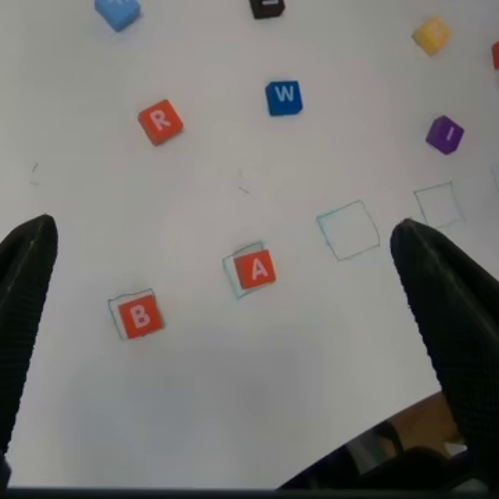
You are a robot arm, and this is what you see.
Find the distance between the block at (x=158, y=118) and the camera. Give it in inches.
15.7
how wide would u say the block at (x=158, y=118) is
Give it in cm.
3.0
